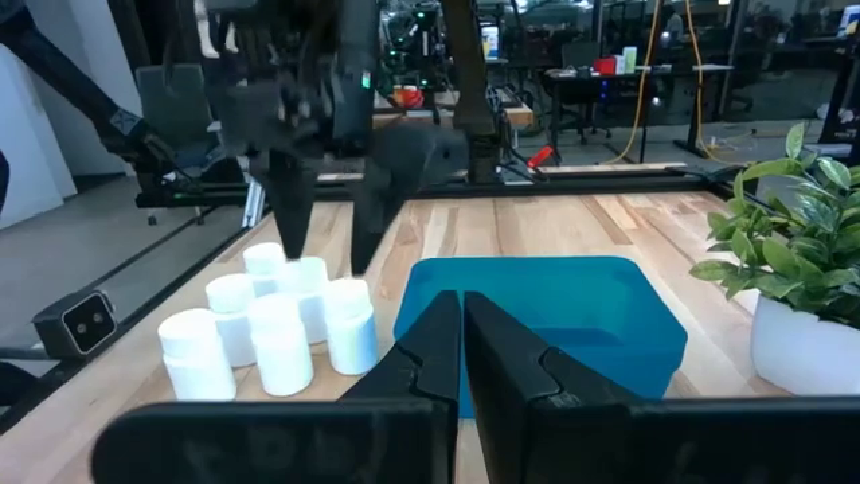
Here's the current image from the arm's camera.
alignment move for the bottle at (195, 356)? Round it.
Translate 7 inches left and 5 inches down.
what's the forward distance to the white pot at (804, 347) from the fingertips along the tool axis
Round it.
It's 6 inches.
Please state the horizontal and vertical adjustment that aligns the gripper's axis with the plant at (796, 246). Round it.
Move 9 inches right and 2 inches down.
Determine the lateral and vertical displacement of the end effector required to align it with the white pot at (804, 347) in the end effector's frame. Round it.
Shift 9 inches right and 4 inches down.
